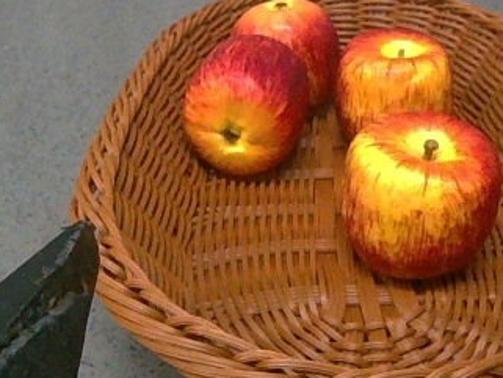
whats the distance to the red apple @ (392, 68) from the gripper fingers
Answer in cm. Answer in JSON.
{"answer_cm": 24}

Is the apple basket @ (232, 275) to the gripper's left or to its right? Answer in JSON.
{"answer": "left"}

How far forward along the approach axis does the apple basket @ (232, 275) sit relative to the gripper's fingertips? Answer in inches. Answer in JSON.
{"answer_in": 5}

